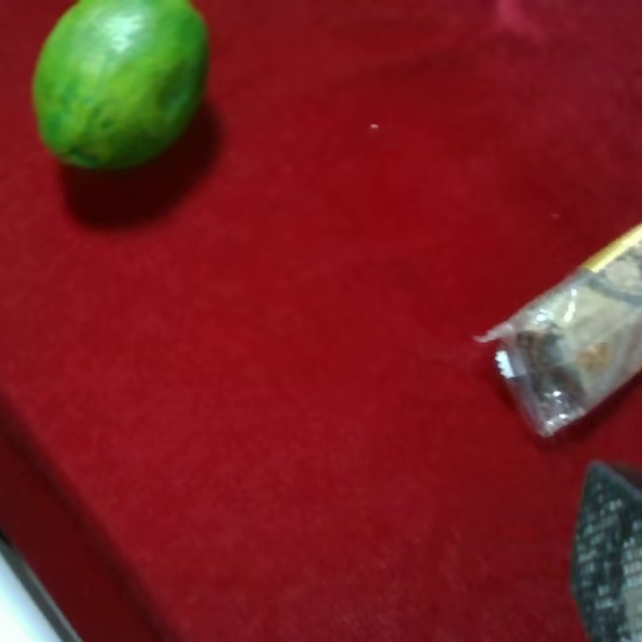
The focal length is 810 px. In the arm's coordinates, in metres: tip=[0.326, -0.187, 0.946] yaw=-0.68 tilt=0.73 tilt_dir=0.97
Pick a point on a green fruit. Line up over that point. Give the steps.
Green fruit: at (122, 63)
Going straight down, the gripper lands at: (261, 572)
Error right in the image ≈ -0.050 m
Error up in the image ≈ 0.187 m
Image right, in the arm's axes = (cos(yaw), sin(yaw)) = (cos(-0.68), sin(-0.68)) = (0.778, -0.629)
Image up, in the arm's axes = (-sin(yaw), cos(yaw)) = (0.629, 0.778)
Move = error right × image right + error up × image up = -0.050 × (0.778, -0.629) + 0.187 × (0.629, 0.778) = (0.079, 0.177) m
Target = tip + move = (0.326, -0.187) + (0.079, 0.177) = (0.405, -0.010) m
Length of the move = √(0.079² + 0.177²) = 0.194 m
Lined up already (within 0.02 m)? 0.194 ≥ 0.02, so no
